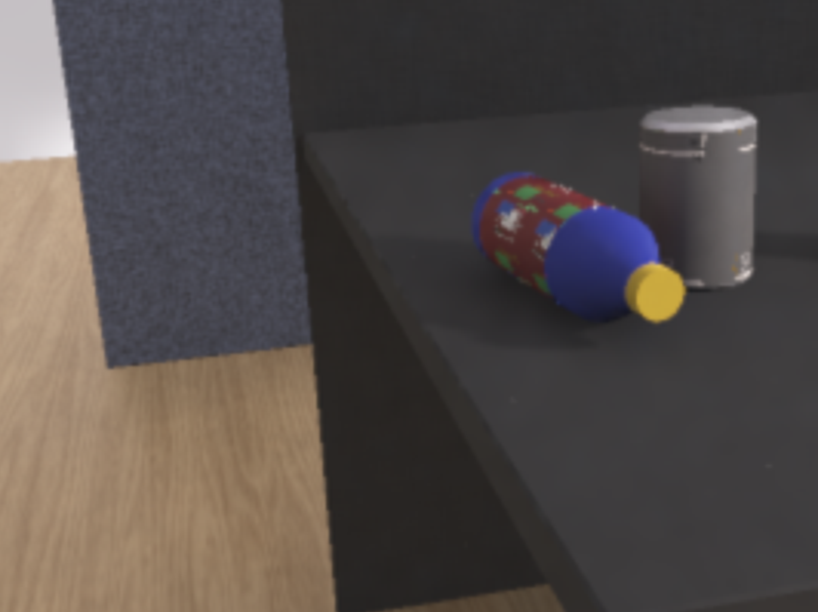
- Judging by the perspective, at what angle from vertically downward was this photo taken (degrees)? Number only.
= 72
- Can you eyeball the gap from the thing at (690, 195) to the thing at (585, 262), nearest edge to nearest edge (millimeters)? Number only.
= 23
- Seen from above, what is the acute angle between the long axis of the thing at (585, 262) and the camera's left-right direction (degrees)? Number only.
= 71
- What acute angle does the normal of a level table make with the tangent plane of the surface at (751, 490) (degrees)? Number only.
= 90
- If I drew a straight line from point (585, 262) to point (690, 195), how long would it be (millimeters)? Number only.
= 105
